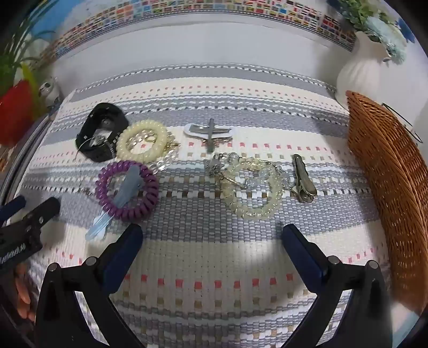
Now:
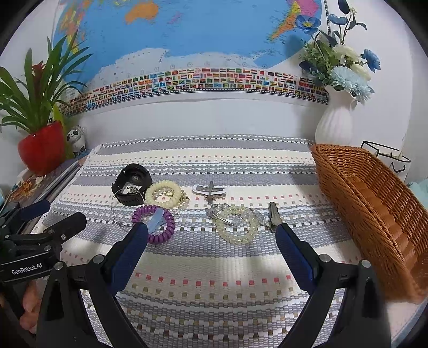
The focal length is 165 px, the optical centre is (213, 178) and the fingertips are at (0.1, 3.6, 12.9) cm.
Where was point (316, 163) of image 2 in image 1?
[350, 113]
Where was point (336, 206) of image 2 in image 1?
[368, 172]
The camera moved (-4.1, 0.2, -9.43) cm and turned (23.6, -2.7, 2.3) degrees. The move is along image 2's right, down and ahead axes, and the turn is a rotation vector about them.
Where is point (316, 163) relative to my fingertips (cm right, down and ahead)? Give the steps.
Match in image 1: (350, 113)
Lens distortion: too large to triangulate
Estimated depth ≈ 21.6 cm
Right of the camera ≈ 15.7 cm
Down from the camera ≈ -2.3 cm
Offset = (right, down, depth) - fingertips = (15.7, -2.3, 21.6) - (0.1, 3.6, 12.9) = (15.6, -5.9, 8.7) cm
Between the fingers? no
